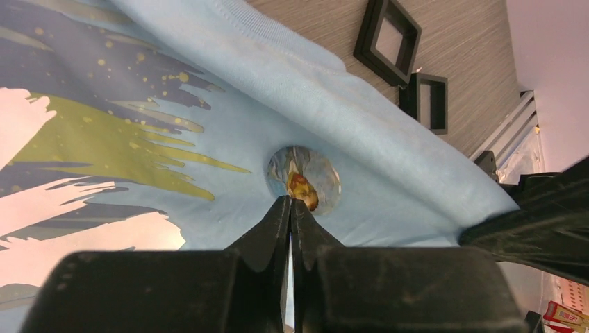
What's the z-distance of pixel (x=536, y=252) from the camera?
about 5.4 in
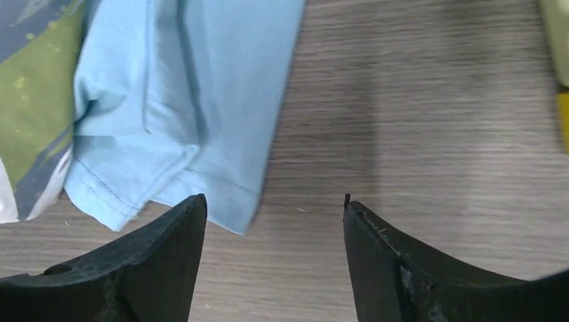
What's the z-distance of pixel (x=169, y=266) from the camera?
about 4.1 in
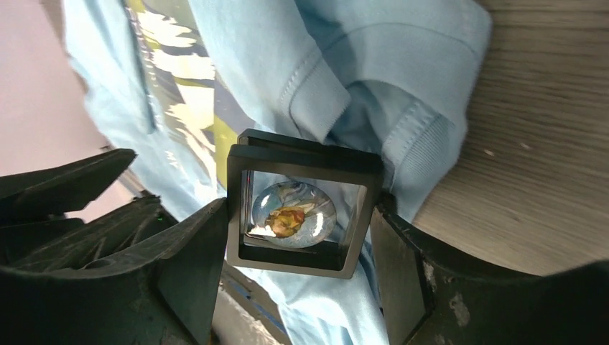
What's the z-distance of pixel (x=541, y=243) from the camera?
about 4.6 in
